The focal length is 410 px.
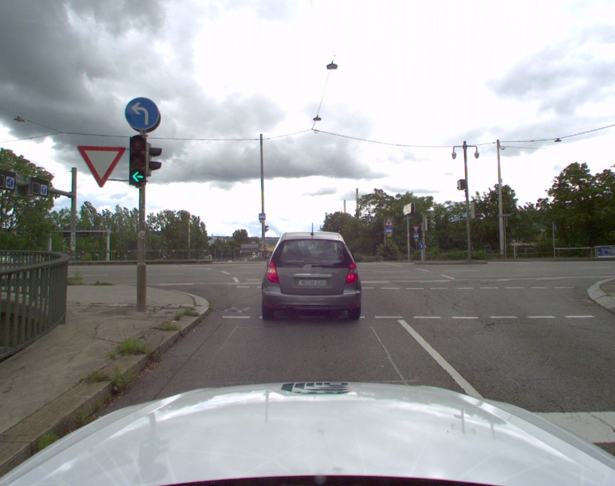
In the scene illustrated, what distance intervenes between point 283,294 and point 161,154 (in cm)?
358

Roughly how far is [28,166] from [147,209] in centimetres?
7615

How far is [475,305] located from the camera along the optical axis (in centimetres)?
878

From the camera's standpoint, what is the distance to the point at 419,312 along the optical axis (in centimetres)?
793

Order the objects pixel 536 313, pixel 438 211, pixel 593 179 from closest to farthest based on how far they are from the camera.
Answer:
1. pixel 536 313
2. pixel 593 179
3. pixel 438 211

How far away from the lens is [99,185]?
23.7ft

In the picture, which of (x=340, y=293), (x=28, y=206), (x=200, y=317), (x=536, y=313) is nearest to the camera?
(x=340, y=293)

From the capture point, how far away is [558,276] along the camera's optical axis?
13793mm

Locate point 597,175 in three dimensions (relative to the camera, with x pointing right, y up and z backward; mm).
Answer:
(25096, 5800, -35044)

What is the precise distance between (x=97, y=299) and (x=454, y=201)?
48.8 metres

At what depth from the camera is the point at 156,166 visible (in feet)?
25.3

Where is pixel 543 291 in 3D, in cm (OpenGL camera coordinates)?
(611, -123, -1064)

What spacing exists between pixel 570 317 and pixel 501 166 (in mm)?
35810

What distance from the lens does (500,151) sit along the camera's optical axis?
39.4 meters

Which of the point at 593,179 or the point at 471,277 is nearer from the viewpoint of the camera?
the point at 471,277

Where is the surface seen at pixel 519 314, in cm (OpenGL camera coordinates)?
(399, -131, -772)

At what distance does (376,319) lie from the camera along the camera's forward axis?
24.0 feet

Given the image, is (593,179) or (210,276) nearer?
(210,276)

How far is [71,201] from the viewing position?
3352 centimetres

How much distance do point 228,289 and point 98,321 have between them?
448 centimetres

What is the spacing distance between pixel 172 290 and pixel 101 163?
13.2ft

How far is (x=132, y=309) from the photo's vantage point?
25.3 ft

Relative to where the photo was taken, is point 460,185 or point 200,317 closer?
point 200,317
